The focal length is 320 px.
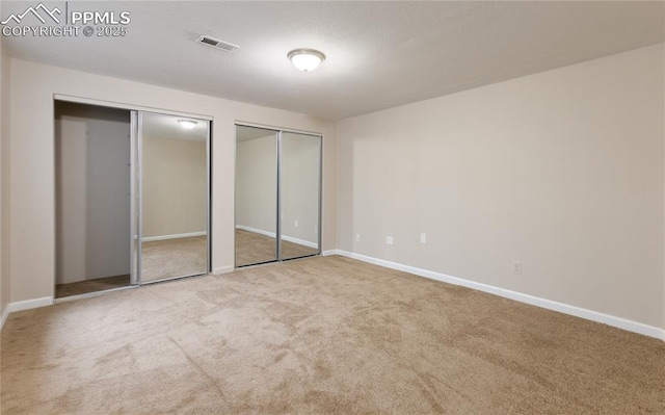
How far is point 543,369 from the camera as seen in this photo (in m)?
2.19

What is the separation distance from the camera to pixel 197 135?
4.36m

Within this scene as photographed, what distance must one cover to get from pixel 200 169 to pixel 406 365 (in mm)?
3595

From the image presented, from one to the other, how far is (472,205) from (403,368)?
2.43 meters

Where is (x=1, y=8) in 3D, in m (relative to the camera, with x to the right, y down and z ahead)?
(-2.35, -1.41, 2.25)

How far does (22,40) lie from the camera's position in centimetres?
269

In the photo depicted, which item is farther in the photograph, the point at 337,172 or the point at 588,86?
the point at 337,172

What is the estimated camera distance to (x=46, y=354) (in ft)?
7.62

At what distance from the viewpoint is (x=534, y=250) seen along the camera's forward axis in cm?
340

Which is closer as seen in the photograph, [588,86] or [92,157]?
[588,86]

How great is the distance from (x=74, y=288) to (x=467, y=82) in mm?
5261

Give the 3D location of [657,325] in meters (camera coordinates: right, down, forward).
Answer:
(2.75, 1.00, 2.69)

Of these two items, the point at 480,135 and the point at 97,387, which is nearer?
the point at 97,387

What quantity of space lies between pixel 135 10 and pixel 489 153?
3.68 m

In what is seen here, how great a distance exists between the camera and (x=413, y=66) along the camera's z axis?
3201 mm

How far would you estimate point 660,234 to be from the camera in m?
2.68

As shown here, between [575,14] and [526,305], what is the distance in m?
2.70

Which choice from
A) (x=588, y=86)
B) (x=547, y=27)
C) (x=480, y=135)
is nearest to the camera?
(x=547, y=27)

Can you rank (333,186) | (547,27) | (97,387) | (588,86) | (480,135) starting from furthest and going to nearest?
(333,186) > (480,135) > (588,86) > (547,27) > (97,387)

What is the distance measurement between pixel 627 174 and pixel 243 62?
3.71 meters

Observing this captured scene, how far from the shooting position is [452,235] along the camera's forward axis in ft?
13.6

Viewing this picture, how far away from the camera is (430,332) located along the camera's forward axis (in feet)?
8.98

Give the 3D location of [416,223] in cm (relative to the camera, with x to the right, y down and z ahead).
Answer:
(121, 23, 458)
